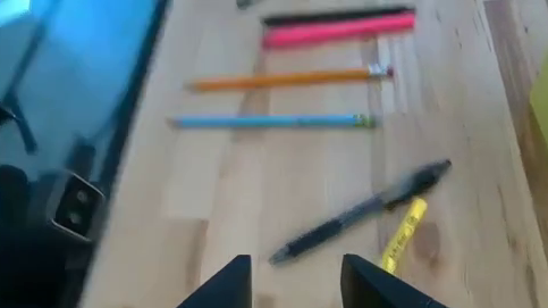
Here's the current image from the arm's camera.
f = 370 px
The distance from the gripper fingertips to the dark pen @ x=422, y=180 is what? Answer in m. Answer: 0.179 m
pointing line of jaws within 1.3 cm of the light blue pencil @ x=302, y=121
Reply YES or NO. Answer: NO
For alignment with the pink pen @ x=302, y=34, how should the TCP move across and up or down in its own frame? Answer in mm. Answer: right by 26 mm, then up by 84 mm
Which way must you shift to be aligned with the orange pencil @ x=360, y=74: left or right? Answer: right
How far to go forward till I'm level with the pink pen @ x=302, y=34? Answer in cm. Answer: 28.1 cm
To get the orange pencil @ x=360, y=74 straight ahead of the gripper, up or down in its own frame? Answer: up
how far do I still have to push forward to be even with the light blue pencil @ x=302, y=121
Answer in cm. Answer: 21.1 cm
